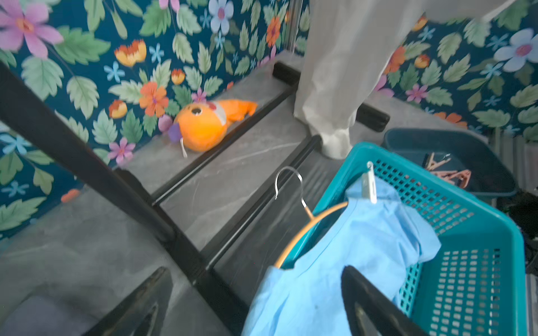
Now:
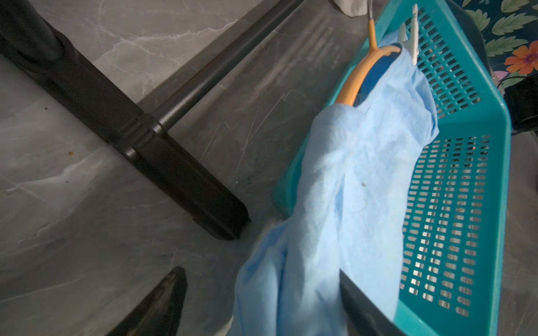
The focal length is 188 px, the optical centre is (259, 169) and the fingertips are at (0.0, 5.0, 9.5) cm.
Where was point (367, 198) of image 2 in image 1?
[316, 317]
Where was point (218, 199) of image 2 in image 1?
[236, 313]
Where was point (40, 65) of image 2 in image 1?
[166, 243]
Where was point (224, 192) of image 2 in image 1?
[240, 307]
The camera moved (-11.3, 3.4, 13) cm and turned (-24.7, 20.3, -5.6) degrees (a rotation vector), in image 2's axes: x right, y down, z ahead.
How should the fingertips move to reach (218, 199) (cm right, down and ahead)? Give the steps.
Match in image 1: (236, 313)
Lens distortion: small
Corrected for the turn = (236, 313) rotated by (24.7, -20.3, 5.6) degrees = (164, 214)
Disparity in x = 164 - 218 = -54 px
Pixels from centre = 164 - 259 = -95 px
Depth = (focal length · move right - pixels from centre · move ahead) / disparity = (188 · (-11.3) - (-95) · 13) / (-54) = (-2124.4 - (-1235)) / (-54) = -889.4 / (-54) = 16.5 cm
Right of the camera = (x - centre x) · depth / focal length = (218 - 259) · 16.5 / 188 = -3.6 cm
Down from the camera = (y - centre y) · depth / focal length = (199 - 169) · 16.5 / 188 = 2.6 cm
From the fingertips = (right, down, depth) - fingertips = (-3.6, 2.6, 16.5) - (0.0, 5.0, 9.5) = (-3.6, -2.4, 7.0) cm
Between the fingers? no
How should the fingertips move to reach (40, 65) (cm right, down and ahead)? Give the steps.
Match in image 1: (166, 243)
Lens distortion: small, but non-square pixels can throw off triangulation
Estimated depth ≈ 12.7 cm
Right of the camera ≈ -14.8 cm
Down from the camera ≈ -6.7 cm
From the fingertips = (right, down, depth) - fingertips = (-14.8, -6.7, 12.7) - (0.0, 5.0, 9.5) = (-14.8, -11.7, 3.2) cm
Between the fingers? no
